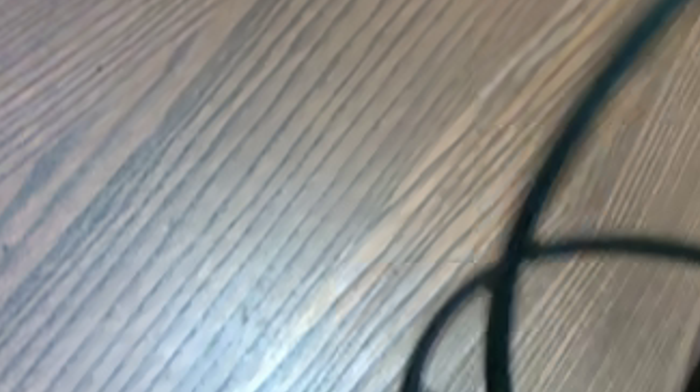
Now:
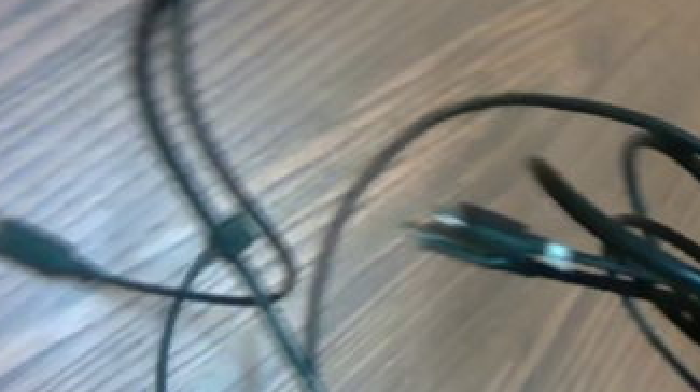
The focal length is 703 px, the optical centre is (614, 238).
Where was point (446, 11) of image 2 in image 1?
[470, 55]
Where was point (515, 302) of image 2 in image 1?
[630, 356]
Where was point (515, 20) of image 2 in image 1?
[546, 42]
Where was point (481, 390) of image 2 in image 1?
out of view
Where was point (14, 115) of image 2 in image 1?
[45, 307]
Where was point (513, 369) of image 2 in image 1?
out of view
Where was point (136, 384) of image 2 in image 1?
out of view
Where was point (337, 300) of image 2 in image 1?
out of view
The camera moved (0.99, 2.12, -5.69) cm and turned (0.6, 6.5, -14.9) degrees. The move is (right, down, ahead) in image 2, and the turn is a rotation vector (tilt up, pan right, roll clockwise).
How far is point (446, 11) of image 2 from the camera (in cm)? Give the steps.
Same point in image 1: (470, 55)
Lens distortion: small
Without the rotation = (470, 55) rotated by (-0.6, -6.5, 14.9) degrees = (439, 16)
Shift in x = 439 - 446 = -7 px, too small to triangulate
Depth ≈ 43.1 cm
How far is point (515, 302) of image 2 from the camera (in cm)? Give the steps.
Same point in image 1: (630, 356)
Lens distortion: small
Without the rotation = (630, 356) rotated by (-0.6, -6.5, 14.9) degrees = (519, 354)
Shift in y = 354 - 302 = 52 px
Pixels from centre = 354 - 238 = 116 px
Depth = (focal length * move down - pixels from centre * move ahead) / shift = (703 * 2.12 - 116 * (-5.69)) / 52 = (1490.36 - (-660.04)) / 52 = 2150.4 / 52 = 41.4 cm
